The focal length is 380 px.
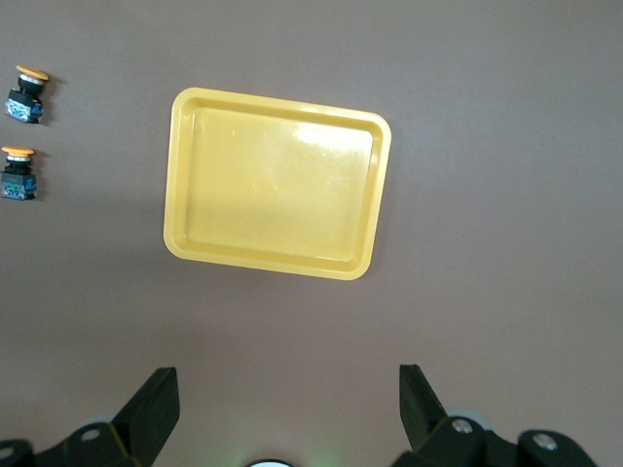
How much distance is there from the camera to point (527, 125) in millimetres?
591

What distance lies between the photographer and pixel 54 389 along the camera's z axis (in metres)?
0.673

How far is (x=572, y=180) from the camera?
60.7cm

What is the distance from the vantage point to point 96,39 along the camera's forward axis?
1.861ft

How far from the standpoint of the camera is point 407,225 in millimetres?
620

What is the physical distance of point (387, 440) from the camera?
694mm

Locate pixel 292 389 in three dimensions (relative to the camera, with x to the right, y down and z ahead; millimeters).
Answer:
(-38, 278, 674)

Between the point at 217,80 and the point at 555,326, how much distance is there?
0.701 metres

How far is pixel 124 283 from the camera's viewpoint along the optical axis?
637 millimetres

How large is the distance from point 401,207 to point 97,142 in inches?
19.60

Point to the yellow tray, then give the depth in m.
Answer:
(277, 185), 0.608 m

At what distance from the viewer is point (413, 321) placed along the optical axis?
651 mm

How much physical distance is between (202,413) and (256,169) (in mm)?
452

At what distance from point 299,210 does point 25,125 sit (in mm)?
453

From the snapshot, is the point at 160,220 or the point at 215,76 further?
the point at 160,220

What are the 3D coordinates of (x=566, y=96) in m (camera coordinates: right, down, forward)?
(0.394, -0.216, 0.583)

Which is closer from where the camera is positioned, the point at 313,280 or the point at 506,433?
the point at 313,280
